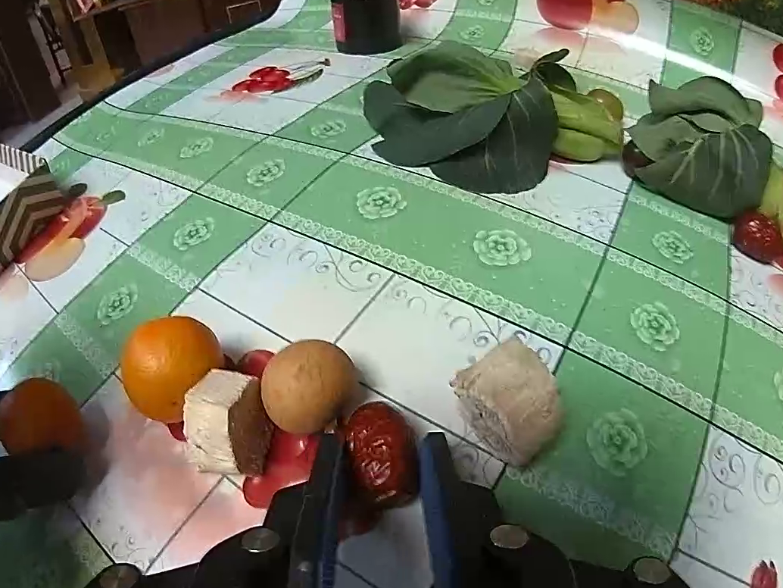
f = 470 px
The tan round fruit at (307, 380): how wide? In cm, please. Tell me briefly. Around 2.7 cm across.
